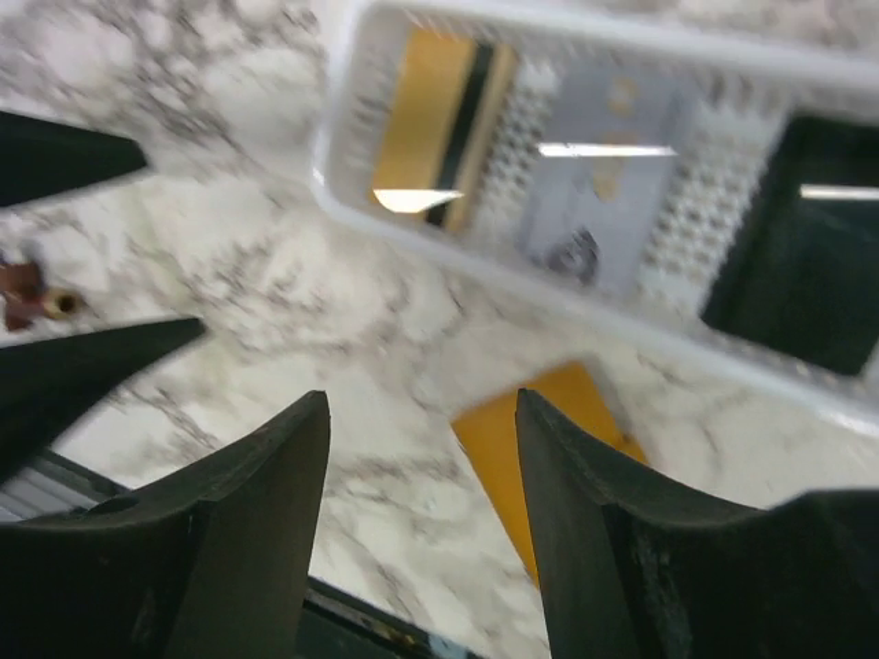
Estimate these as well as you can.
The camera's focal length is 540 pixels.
1. Can you work out the 3D position of the silvery-white credit card relative to the camera? Please use x right, y down, z forward and give the numbers in cm.
(7.1, -8.2, 21.6)
